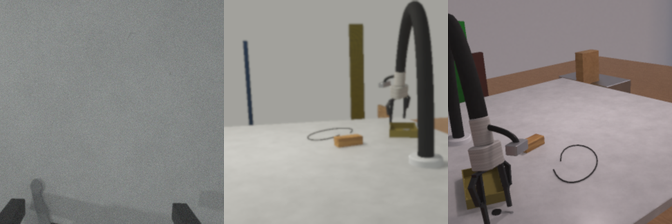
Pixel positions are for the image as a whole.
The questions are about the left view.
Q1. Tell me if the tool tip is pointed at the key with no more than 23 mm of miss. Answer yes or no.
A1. no

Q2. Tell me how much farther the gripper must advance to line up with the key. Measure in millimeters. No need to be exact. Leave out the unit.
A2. 10

